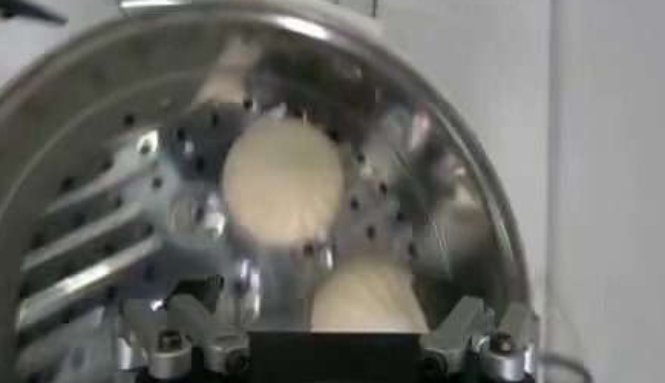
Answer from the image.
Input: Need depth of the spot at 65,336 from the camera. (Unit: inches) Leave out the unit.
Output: 10.5
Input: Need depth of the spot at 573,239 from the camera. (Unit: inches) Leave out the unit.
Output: 20.7
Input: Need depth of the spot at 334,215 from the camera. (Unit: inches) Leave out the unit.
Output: 12.5
